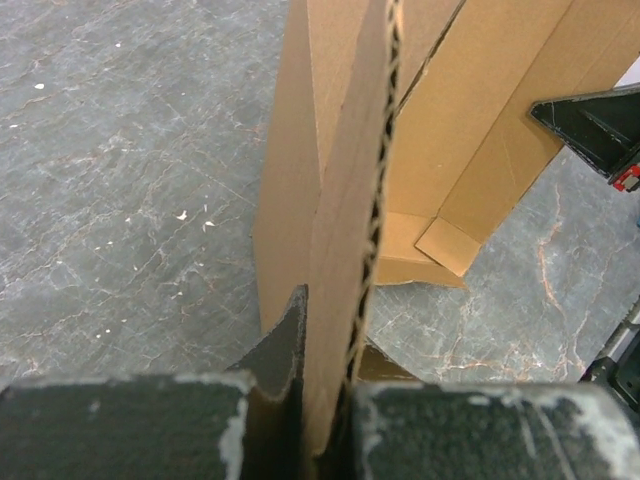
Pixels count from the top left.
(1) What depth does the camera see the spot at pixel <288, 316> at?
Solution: approximately 4.5 inches
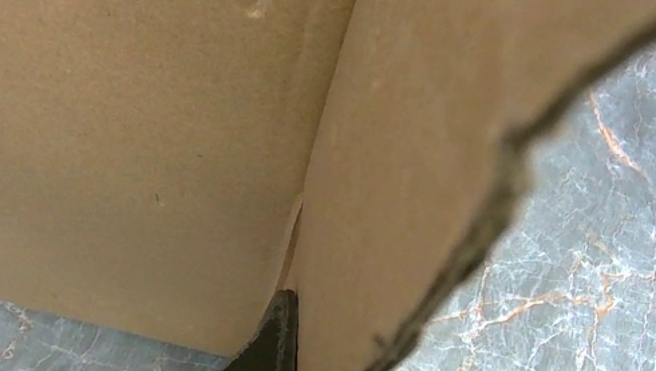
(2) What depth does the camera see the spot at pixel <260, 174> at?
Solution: approximately 5.5 inches
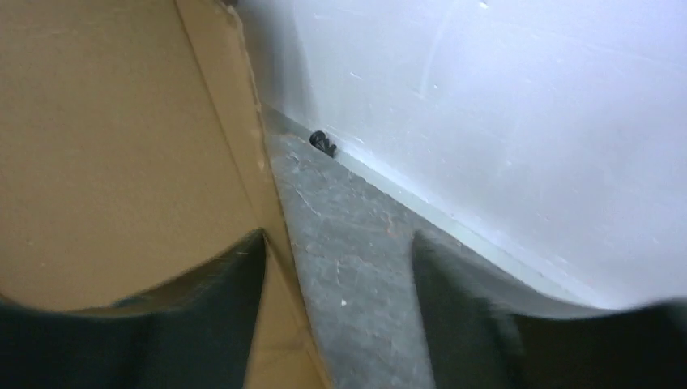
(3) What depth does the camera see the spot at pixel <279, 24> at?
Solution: approximately 17.3 inches
